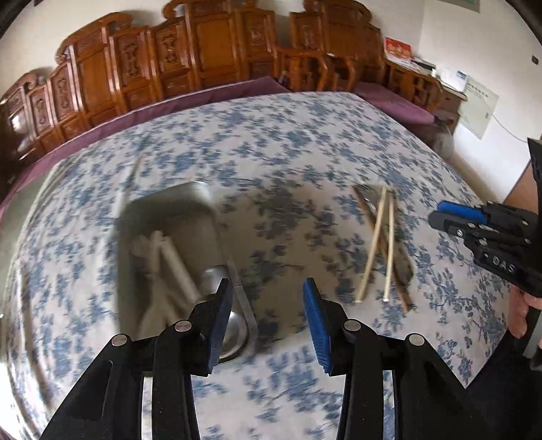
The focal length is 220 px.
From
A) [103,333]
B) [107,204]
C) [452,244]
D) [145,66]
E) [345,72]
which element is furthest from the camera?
[145,66]

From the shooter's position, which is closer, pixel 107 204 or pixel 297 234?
pixel 297 234

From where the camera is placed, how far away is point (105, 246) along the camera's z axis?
25.9 centimetres

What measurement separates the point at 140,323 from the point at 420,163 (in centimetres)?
56.7

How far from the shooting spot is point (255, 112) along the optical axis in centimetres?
51.0

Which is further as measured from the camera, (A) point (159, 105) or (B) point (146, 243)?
(A) point (159, 105)

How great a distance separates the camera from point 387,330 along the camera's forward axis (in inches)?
7.63

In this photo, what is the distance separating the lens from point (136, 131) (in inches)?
19.23

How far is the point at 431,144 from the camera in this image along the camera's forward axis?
41.86 inches

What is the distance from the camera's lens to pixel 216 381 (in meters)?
0.16

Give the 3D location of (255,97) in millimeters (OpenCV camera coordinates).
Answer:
(-45, -366, 588)

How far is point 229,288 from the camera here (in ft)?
0.37

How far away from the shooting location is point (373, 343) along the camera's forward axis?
0.07 m

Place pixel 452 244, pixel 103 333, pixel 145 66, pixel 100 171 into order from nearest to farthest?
pixel 103 333
pixel 452 244
pixel 100 171
pixel 145 66

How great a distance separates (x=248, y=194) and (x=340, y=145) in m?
0.23

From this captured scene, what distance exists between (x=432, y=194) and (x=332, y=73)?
0.59 metres

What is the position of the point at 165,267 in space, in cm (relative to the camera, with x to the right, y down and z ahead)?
(-12.0, 5.3, 22.7)

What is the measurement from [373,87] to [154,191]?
4.505 ft

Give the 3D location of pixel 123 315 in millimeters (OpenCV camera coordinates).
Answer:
(-139, 89, 159)

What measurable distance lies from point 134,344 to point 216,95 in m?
1.09

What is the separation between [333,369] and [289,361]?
0.14 metres

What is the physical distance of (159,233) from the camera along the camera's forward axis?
0.25m

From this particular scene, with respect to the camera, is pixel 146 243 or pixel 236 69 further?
pixel 236 69
